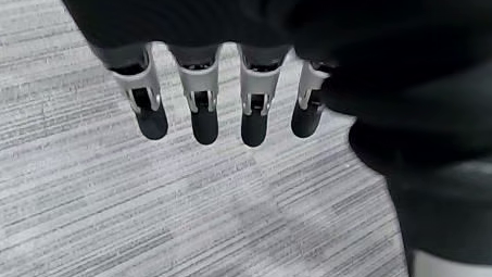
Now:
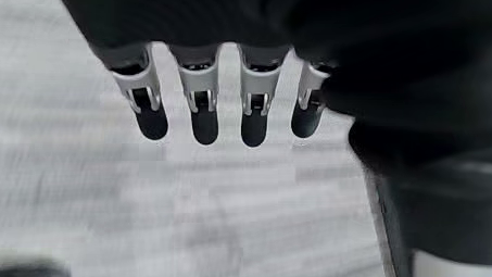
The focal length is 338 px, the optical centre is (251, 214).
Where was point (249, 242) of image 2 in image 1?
hidden
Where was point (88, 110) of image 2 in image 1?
[67, 34]
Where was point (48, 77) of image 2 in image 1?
[20, 12]
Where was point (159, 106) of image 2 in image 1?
on the gripper
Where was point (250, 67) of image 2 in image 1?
on the gripper
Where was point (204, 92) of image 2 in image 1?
on the gripper
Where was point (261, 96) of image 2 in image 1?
on the gripper
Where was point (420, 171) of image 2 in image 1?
on the gripper
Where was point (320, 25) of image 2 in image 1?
on the gripper
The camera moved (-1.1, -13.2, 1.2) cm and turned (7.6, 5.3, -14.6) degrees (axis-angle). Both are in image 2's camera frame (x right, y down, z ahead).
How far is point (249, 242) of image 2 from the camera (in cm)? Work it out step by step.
Same point in image 1: hidden, so can't triangulate
Depth: about 71.1 cm
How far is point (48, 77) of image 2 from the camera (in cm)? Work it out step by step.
Same point in image 1: (20, 12)
Lens distortion: small
Without the rotation = (20, 12) rotated by (-7.6, -5.3, 14.6) degrees = (46, 6)
Disparity in y = 6 - 77 = -71 px
Pixels from centre = 6 - 214 = -208 px
Depth = (focal length * move down - pixels from centre * move ahead) / disparity = (338 * (-13.2) - (-208) * 1.2) / (-71) = (-4461.6 - (-249.6)) / (-71) = -4212 / (-71) = 59.3 cm
